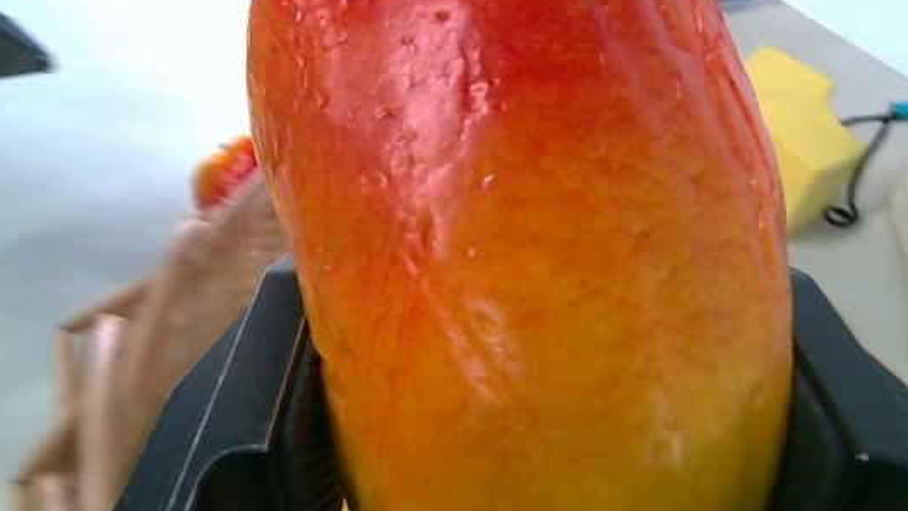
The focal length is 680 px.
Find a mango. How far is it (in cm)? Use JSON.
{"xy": [516, 155], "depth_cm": 5.5}
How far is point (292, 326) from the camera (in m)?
0.068
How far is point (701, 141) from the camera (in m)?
0.060
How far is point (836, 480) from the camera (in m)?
0.057
